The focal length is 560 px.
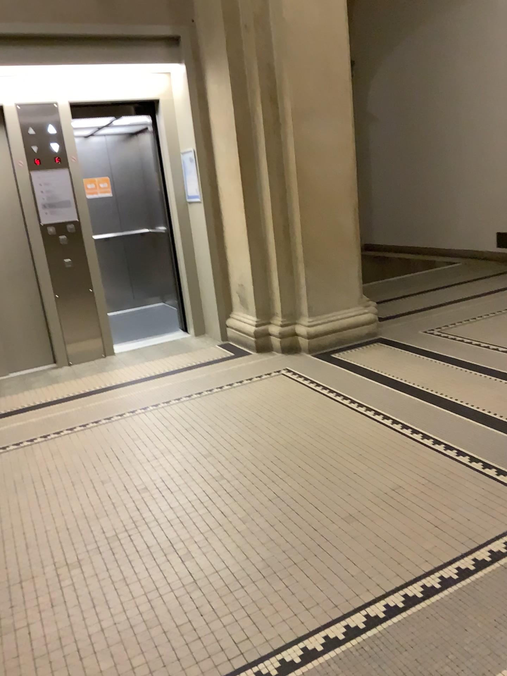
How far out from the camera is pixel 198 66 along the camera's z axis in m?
4.64

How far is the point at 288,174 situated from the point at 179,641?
3.45 metres

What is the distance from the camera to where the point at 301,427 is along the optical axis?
10.6ft

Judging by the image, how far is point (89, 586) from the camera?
2.10m

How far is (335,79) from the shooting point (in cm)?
442

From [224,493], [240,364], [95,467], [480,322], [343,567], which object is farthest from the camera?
[480,322]

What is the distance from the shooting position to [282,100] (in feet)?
13.9

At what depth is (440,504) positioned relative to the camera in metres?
2.35

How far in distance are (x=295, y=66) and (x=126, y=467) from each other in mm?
3111

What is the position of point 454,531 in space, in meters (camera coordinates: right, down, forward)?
(0.78, 0.77, 2.17)

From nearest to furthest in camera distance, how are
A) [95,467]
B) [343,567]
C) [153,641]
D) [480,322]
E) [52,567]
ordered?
[153,641], [343,567], [52,567], [95,467], [480,322]

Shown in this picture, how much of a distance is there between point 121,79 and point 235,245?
170cm

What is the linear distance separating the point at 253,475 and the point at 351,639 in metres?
1.12

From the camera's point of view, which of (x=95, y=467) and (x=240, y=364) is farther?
(x=240, y=364)

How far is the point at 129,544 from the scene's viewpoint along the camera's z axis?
7.61 feet

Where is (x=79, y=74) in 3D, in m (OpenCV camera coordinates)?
(-1.42, -2.11, 4.62)

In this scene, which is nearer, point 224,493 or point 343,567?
point 343,567

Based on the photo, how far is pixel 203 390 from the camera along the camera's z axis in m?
3.99

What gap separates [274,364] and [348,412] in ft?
3.49

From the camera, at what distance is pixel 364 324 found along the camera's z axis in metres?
4.88

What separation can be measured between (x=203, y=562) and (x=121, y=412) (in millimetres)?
1820

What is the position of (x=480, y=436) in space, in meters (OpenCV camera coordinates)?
(1.18, 0.54, 2.91)

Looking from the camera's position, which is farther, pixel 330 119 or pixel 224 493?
pixel 330 119
